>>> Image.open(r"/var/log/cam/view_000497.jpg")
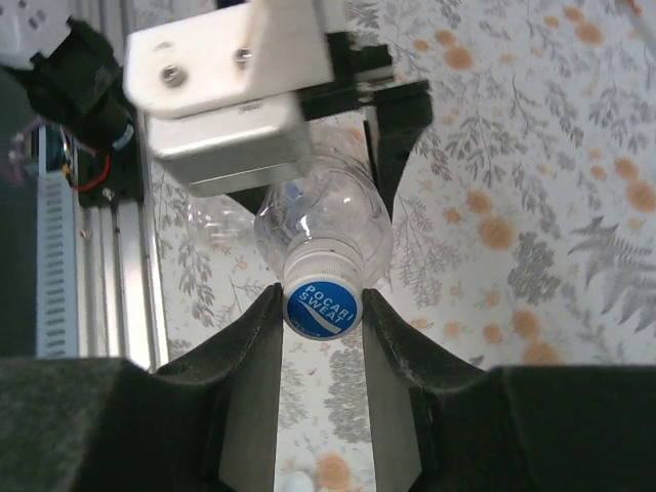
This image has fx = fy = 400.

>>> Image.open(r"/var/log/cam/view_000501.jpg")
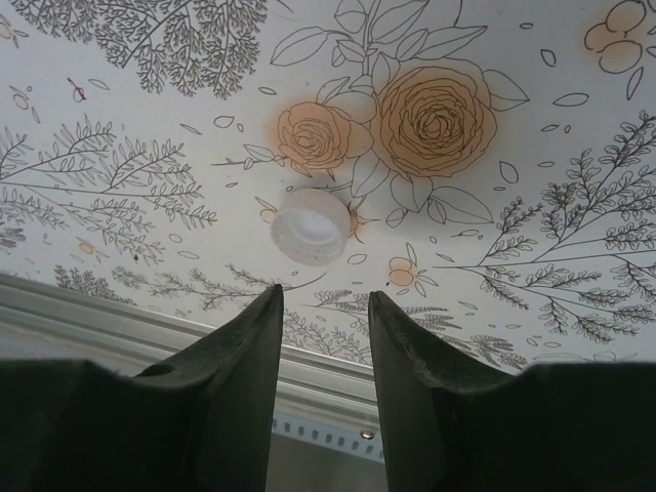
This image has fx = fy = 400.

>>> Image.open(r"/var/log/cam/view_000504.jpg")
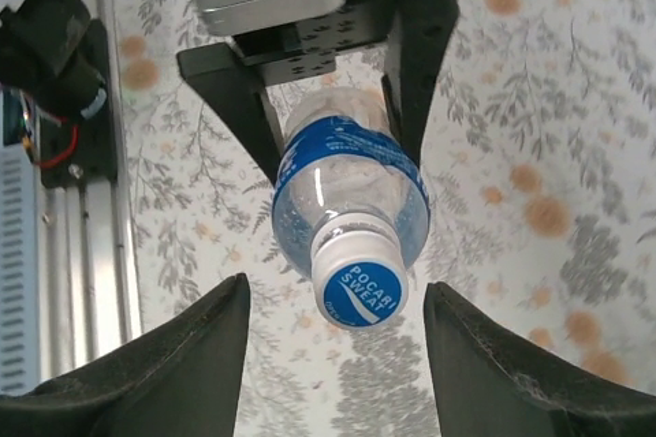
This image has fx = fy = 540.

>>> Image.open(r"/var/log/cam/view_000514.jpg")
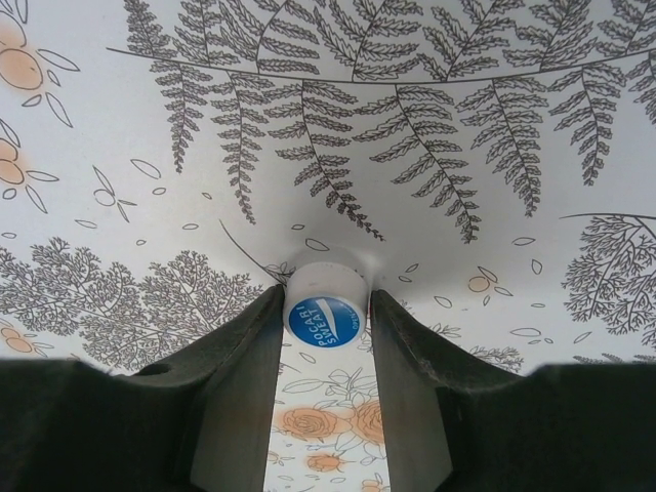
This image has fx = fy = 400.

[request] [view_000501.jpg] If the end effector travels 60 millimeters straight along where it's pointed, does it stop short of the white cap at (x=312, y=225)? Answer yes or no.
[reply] No
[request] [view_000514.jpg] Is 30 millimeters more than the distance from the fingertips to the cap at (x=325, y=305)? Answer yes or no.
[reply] Yes
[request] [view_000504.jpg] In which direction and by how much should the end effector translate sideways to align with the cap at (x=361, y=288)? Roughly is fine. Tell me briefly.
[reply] For the cap at (x=361, y=288): 7 millimeters to the right.
